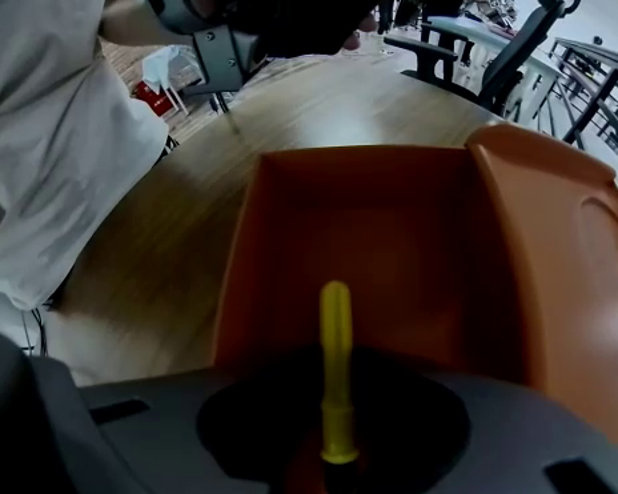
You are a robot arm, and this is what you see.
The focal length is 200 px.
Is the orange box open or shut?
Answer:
The orange box is open.
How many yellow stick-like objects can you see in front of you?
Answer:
Just one
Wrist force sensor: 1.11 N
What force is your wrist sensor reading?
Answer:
My wrist force sensor reads 1.11 N.
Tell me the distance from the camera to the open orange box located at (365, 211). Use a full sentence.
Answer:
Looking through the camera, the open orange box located at (365, 211) is about 0.129 m away.
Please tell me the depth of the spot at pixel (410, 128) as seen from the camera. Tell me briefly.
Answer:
The depth at the spot at pixel (410, 128) is 0.164 m.
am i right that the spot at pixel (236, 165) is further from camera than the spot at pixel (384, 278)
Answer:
yes
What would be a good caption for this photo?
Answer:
A wrist camera's view of an orange container on a wooden table.
